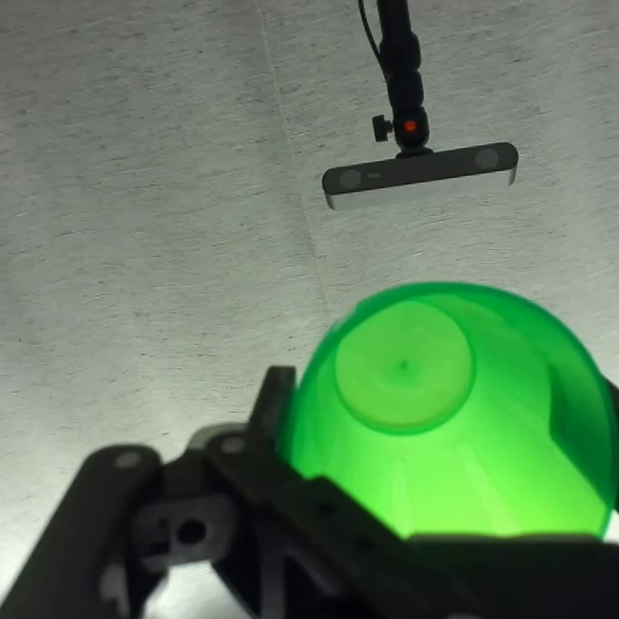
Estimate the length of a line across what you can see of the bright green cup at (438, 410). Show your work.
Actual size ≈ 7.1 cm
Edge pixels: (289, 410), (612, 410)
Size in pixels = 612 − 289 = 323 px
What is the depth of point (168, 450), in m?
1.285
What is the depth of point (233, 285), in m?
1.106
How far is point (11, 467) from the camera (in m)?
1.331
